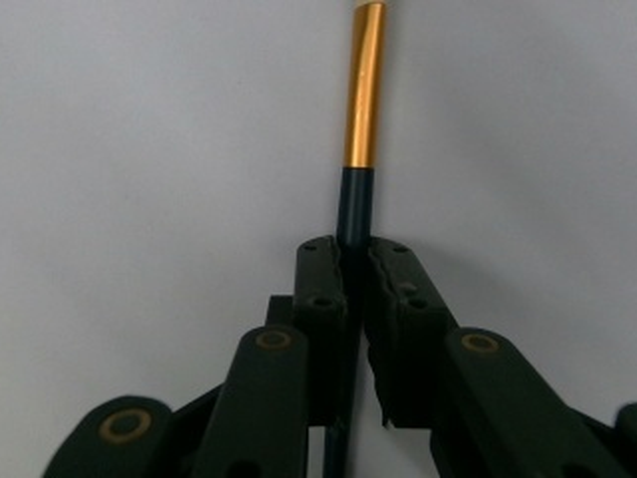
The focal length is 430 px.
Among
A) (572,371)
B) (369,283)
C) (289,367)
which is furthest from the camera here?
(572,371)

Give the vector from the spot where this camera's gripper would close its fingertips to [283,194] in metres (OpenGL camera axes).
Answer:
(-0.014, 0.019, 0.009)

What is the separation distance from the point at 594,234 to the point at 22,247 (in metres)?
0.14

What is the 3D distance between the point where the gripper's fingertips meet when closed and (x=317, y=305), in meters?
0.04

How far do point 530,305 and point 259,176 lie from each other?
0.07m

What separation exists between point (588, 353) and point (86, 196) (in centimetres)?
13.0

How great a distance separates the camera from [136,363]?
11.1 centimetres

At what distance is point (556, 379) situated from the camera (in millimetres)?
108

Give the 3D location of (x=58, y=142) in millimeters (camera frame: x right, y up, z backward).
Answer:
(-64, 24, -103)

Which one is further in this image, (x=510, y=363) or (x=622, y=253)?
(x=622, y=253)

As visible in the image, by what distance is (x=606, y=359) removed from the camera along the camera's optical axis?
4.22 inches

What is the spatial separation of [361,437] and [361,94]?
7.9cm

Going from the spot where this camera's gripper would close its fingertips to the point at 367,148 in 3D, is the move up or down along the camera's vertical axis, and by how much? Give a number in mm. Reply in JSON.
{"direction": "up", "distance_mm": 29}

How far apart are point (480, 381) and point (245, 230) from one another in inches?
2.57

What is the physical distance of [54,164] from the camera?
104mm

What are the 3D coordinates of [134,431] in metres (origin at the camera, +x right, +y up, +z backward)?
(-0.022, -0.023, -0.052)

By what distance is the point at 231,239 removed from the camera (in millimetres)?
106

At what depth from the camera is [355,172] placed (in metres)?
0.10

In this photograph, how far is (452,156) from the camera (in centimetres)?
10.1

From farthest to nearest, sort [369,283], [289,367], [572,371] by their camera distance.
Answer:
[572,371] > [369,283] > [289,367]

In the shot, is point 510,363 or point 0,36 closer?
point 510,363

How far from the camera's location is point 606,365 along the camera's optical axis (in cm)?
10.7

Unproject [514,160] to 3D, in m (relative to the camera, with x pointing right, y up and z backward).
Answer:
(0.045, 0.018, -0.101)

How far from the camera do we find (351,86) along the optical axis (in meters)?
0.10

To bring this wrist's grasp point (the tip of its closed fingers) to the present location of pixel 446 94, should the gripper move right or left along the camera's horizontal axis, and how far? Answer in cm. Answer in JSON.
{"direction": "right", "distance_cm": 2.3}

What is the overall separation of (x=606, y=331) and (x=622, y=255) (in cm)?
1.9
